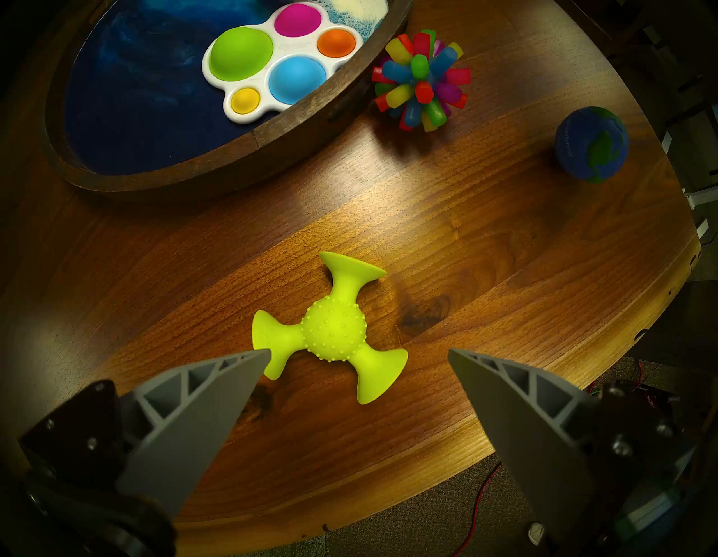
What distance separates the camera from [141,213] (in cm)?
22.3

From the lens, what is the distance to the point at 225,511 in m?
0.221

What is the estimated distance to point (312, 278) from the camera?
0.225m

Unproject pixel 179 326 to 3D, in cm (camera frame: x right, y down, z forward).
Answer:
(-15.6, 4.1, 22.3)

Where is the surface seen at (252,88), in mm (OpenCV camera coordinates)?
(-88, -161, 206)

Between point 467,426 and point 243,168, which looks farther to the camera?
point 467,426

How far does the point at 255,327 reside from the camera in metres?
0.191

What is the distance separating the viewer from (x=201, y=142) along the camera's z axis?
21.3 centimetres

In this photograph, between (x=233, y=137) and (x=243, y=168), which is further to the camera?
(x=233, y=137)

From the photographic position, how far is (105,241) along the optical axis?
22.2 cm

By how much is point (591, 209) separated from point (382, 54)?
0.768 ft

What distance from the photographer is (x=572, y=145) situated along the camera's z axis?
7.56 inches

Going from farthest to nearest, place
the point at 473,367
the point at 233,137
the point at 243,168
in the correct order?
the point at 233,137
the point at 243,168
the point at 473,367

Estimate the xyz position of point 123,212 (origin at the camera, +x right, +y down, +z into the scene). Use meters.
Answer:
(-0.220, -0.063, 0.223)

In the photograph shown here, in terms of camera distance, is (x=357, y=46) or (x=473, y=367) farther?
(x=357, y=46)

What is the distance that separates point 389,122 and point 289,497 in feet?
1.138

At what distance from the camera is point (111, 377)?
0.724ft

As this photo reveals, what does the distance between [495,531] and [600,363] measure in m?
1.287

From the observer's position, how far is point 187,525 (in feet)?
0.721

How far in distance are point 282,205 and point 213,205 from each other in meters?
0.061

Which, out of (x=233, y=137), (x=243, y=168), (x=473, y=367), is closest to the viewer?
(x=473, y=367)

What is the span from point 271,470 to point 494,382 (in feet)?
0.759

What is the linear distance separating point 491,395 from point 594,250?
243 mm
